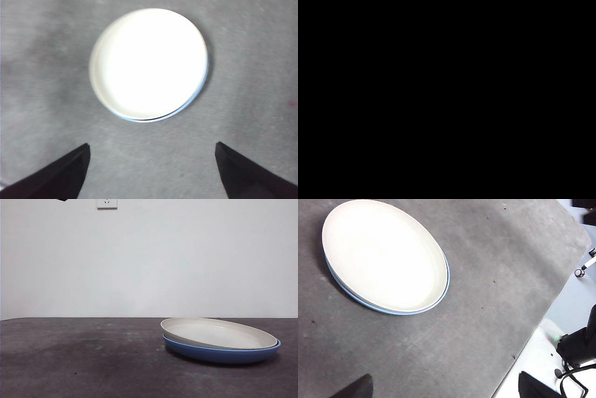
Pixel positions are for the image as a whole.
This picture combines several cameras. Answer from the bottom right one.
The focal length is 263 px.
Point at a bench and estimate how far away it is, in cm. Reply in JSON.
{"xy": [431, 352], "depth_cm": 40.5}
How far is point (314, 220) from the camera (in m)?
0.414
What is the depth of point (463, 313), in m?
0.470
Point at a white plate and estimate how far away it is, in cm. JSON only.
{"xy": [383, 255], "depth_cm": 44.1}
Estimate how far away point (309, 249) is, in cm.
38.7
